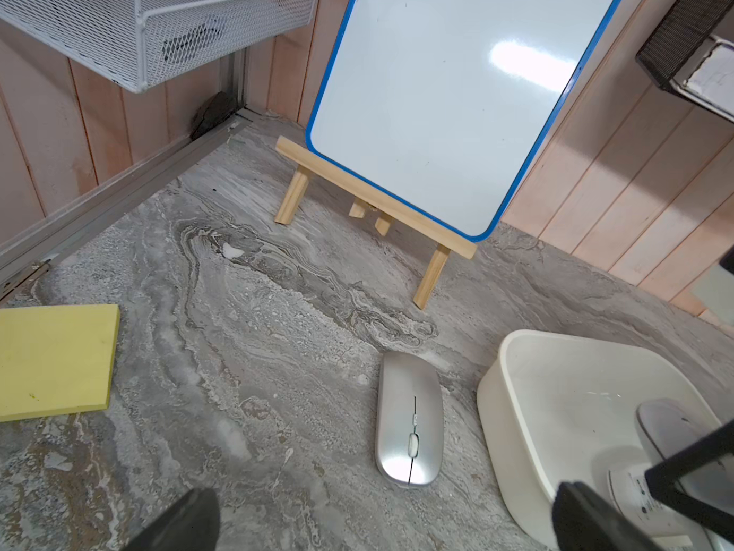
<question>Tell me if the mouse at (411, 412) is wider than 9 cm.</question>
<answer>No</answer>
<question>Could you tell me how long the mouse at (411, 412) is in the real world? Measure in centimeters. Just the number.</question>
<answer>10.1</answer>
